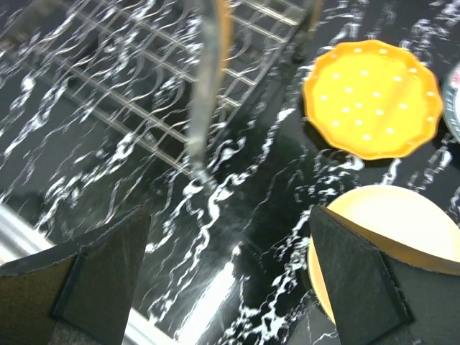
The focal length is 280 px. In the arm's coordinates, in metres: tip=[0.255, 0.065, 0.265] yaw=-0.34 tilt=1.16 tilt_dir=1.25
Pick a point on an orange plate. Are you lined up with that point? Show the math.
Orange plate: at (374, 100)
Where the gripper would land if lowered straight down: (238, 241)
Error right in the picture: about 0.210 m
Error up in the picture: about 0.205 m
Picture right, in the arm's axes = (cos(yaw), sin(yaw)) = (cos(-0.34), sin(-0.34)) = (0.943, -0.333)
Picture up, in the arm's axes = (-sin(yaw), cos(yaw)) = (0.333, 0.943)
Move = error right * picture right + error up * picture up = 0.210 * (0.943, -0.333) + 0.205 * (0.333, 0.943) = (0.266, 0.123) m
Target = tip + move = (0.255, 0.065) + (0.266, 0.123) = (0.521, 0.188) m
Distance to move = sqrt(0.266^2 + 0.123^2) = 0.293 m
Lined up (within 0.02 m)? 0.293 >= 0.02, so no
